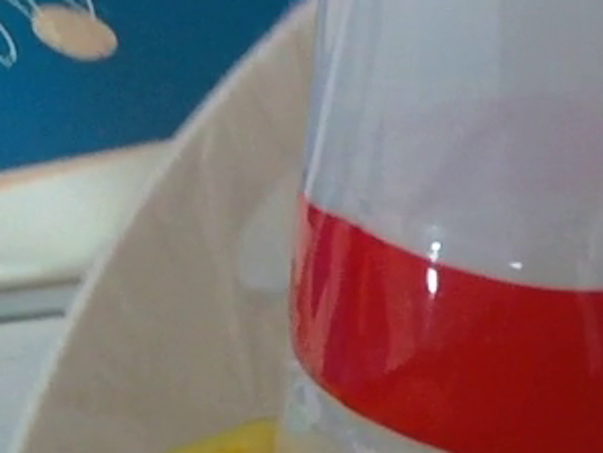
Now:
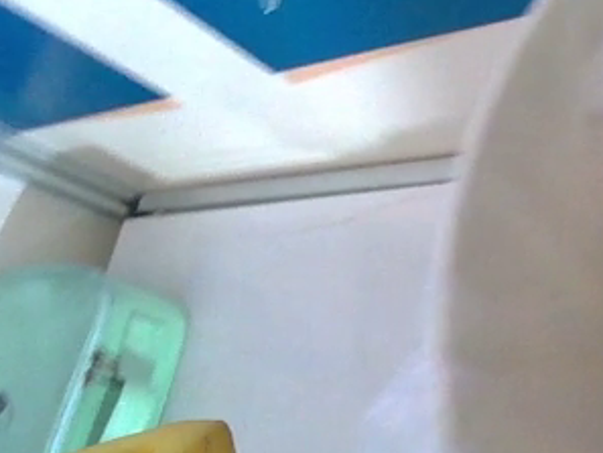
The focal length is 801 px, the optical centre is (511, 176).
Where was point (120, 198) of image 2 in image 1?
out of view
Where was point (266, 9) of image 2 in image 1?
out of view
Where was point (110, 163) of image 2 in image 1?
out of view
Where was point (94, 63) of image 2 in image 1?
out of view
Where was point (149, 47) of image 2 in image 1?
out of view
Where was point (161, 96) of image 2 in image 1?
out of view
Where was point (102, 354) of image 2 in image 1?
out of view
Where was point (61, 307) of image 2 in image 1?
out of view
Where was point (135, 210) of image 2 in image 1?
out of view
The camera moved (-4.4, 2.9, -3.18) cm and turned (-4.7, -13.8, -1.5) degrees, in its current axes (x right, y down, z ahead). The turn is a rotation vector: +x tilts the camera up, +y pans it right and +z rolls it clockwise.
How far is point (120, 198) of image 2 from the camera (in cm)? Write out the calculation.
In image 1: out of view, so can't triangulate
Depth by eye ≈ 87.9 cm
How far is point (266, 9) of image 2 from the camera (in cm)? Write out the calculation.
In image 1: out of view, so can't triangulate
Depth by eye ≈ 50.3 cm
